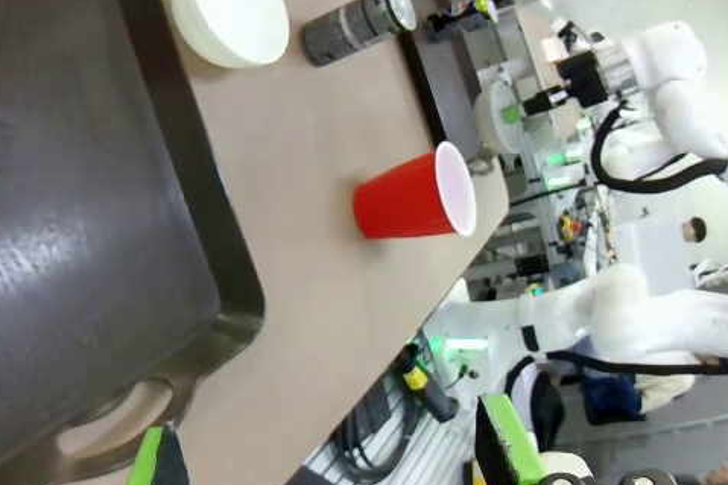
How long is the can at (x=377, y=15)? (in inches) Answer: about 4.9 inches
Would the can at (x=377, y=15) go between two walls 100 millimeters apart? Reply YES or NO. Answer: YES
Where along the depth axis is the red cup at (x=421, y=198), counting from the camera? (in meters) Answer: about 0.521 meters
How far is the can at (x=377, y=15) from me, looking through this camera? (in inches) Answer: about 20.1 inches
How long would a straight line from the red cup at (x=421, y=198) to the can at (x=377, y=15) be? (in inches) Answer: about 7.2 inches
